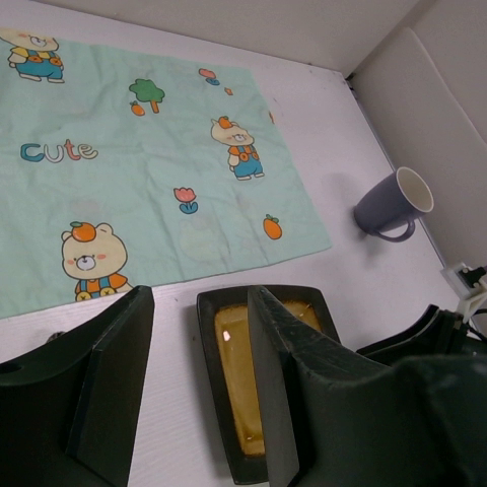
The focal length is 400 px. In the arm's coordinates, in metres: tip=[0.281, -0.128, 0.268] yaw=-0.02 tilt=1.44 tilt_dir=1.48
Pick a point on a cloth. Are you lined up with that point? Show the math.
Cloth: at (70, 172)
Going straight down, the gripper lands at: (69, 400)
Error right in the image ~ -0.042 m
Error up in the image ~ 0.236 m
Image right, in the arm's axes = (cos(yaw), sin(yaw)) = (cos(-0.02), sin(-0.02)) = (1.000, -0.020)
Image up, in the arm's axes = (-sin(yaw), cos(yaw)) = (0.020, 1.000)
Move = error right * image right + error up * image up = -0.042 * (1.000, -0.020) + 0.236 * (0.020, 1.000) = (-0.037, 0.237) m
New position = tip + move = (0.281, -0.128) + (-0.037, 0.237) = (0.244, 0.109) m
Distance to move = sqrt((-0.037)**2 + 0.237**2) = 0.240 m
Lined up (within 0.02 m)? 0.240 >= 0.02, so no
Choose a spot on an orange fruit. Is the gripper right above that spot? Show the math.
Orange fruit: at (83, 232)
Going straight down, the gripper lands at: (69, 400)
Error right in the image ~ -0.015 m, after correcting for the viewing angle (in raw pixels, the point is right of the landing spot)
Error up in the image ~ 0.166 m
Image right, in the arm's axes = (cos(yaw), sin(yaw)) = (cos(-0.02), sin(-0.02)) = (1.000, -0.020)
Image up, in the arm's axes = (-sin(yaw), cos(yaw)) = (0.020, 1.000)
Move = error right * image right + error up * image up = -0.015 * (1.000, -0.020) + 0.166 * (0.020, 1.000) = (-0.012, 0.166) m
New position = tip + move = (0.281, -0.128) + (-0.012, 0.166) = (0.269, 0.038) m
Distance to move = sqrt((-0.012)**2 + 0.166**2) = 0.166 m
Lined up (within 0.02 m)? 0.166 >= 0.02, so no
